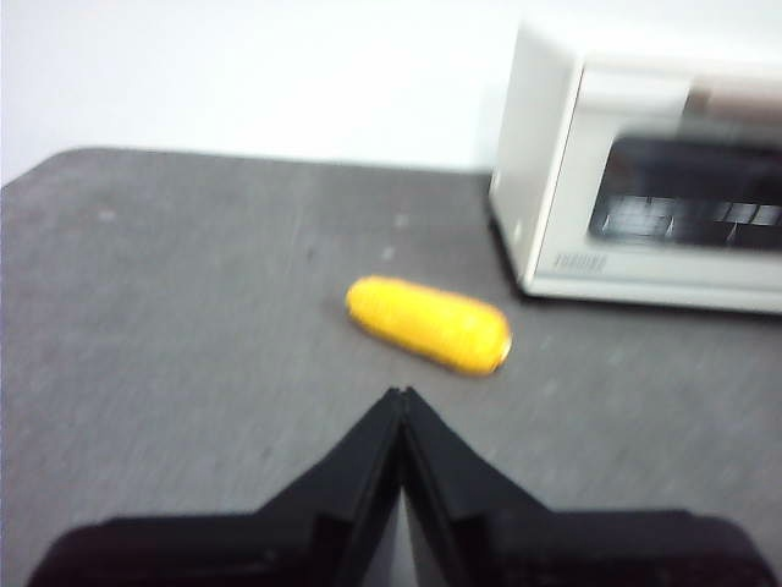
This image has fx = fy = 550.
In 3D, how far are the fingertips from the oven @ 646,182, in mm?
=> The oven @ 646,182 is 355 mm away.
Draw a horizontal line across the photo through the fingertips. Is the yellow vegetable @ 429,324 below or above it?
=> The yellow vegetable @ 429,324 appears above the fingertips in the photo.
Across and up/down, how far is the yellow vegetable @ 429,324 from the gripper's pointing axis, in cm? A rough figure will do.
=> Move the gripper 2 cm right and 9 cm down.
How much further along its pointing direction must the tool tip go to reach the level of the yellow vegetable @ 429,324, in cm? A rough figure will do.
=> About 25 cm.
